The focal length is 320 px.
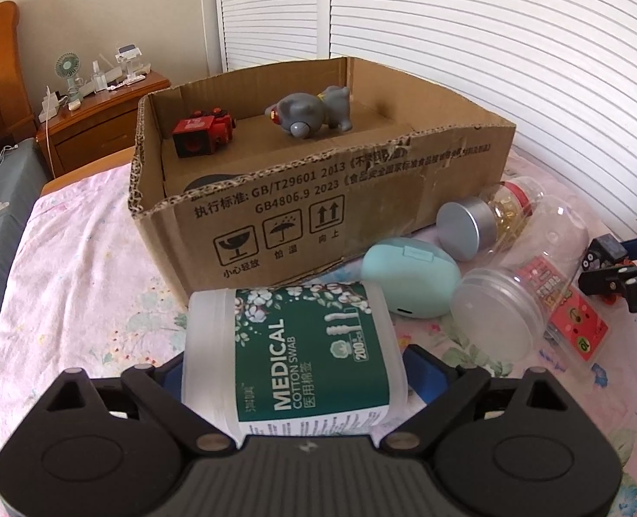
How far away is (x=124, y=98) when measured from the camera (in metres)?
0.77

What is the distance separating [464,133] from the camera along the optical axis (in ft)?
0.56

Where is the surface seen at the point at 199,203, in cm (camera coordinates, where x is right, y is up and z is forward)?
(-4.8, 2.3, 12.3)

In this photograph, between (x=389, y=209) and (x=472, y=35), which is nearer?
(x=389, y=209)

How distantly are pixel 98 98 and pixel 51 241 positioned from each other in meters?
0.90

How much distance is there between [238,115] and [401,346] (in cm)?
30.3

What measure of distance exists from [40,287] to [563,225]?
1.243ft

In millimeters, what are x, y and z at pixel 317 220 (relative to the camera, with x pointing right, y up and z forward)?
(0, 19, 163)

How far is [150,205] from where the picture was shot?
0.461 feet

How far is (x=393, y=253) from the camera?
0.583 feet

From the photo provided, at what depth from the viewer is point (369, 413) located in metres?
0.10

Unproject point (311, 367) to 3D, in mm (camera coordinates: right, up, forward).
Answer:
(-2, -38, 109)

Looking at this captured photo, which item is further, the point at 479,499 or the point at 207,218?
the point at 207,218

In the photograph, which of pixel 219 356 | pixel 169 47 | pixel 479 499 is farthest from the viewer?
pixel 169 47

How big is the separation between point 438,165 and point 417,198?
24mm

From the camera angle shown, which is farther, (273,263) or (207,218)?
(273,263)

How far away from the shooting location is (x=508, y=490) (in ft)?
0.12

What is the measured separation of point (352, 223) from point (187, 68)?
141.8 cm

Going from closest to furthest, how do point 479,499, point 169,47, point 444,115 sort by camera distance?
point 479,499
point 444,115
point 169,47

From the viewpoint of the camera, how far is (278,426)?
10.0cm

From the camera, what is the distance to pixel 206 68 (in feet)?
4.00

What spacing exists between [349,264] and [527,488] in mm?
166

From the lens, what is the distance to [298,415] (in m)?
0.10
